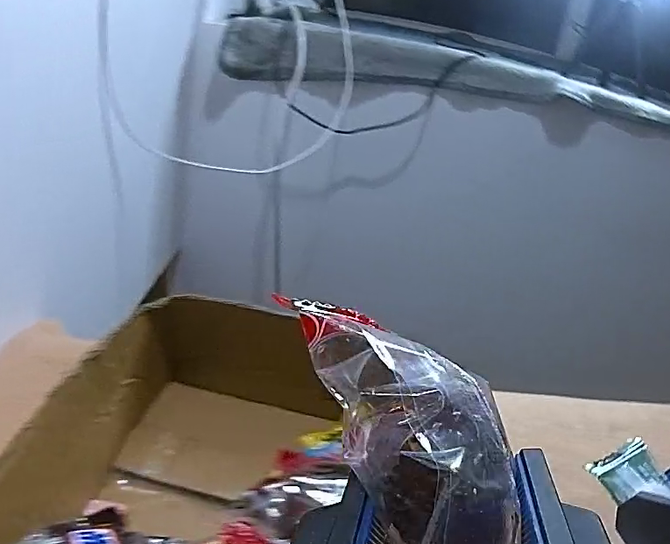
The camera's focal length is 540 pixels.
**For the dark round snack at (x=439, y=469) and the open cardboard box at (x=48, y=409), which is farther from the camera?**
The open cardboard box is the more distant one.

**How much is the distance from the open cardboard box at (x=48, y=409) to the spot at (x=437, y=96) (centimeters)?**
I get 56.8 centimeters.

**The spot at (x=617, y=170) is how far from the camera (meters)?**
Looks like 0.650 meters.

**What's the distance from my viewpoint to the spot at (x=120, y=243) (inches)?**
I'd say 21.8 inches.

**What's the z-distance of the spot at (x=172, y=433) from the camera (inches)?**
It's about 11.0 inches away.

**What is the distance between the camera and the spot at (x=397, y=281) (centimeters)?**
Its depth is about 75.4 centimeters.

